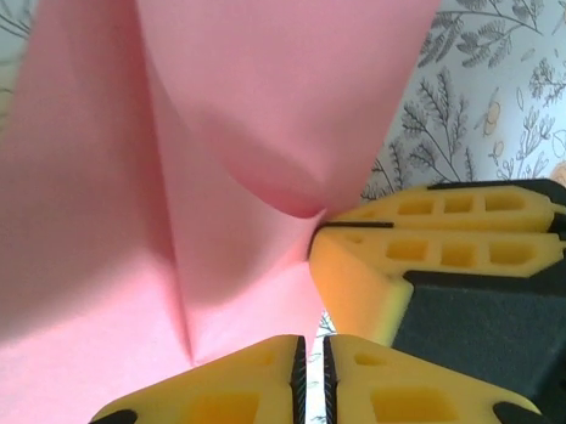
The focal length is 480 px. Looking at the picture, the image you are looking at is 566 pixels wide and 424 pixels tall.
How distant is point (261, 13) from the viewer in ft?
0.335

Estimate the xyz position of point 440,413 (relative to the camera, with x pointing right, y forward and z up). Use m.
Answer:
(0.021, 0.065, -0.028)

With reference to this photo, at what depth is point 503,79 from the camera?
179 millimetres

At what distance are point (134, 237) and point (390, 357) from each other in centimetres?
5.8

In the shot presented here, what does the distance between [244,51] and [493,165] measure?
139mm

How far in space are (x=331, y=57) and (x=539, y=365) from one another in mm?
86

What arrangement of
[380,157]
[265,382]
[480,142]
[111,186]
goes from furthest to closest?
1. [480,142]
2. [380,157]
3. [111,186]
4. [265,382]

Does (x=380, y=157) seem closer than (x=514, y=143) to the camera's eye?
Yes

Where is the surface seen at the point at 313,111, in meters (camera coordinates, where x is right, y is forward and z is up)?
(0.008, 0.122, 0.026)

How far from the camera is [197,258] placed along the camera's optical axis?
0.113m

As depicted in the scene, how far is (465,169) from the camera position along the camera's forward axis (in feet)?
0.605

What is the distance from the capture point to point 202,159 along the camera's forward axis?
0.347 feet

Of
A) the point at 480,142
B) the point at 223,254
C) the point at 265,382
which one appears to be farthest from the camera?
the point at 480,142

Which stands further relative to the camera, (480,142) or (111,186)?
(480,142)

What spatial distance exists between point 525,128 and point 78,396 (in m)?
0.200

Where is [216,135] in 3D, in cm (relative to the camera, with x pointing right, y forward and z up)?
(-1.5, 10.6, 1.7)

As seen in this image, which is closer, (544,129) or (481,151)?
(481,151)

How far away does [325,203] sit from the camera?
0.136m

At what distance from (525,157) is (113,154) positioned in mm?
194

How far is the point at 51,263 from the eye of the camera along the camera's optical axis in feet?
0.306

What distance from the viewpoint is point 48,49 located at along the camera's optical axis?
7.9 centimetres

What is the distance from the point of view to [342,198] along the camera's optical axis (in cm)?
14.1

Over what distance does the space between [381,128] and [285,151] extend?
0.124ft
